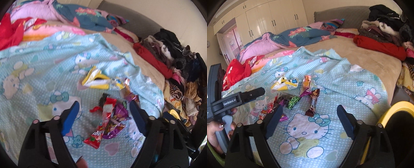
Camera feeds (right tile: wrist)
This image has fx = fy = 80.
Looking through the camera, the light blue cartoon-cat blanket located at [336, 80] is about 246 mm away.
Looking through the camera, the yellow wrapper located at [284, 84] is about 262 mm away.
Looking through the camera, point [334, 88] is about 218 mm away.
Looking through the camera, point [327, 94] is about 212 mm away.
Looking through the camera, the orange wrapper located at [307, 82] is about 247 mm away.
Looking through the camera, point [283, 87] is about 264 mm away.
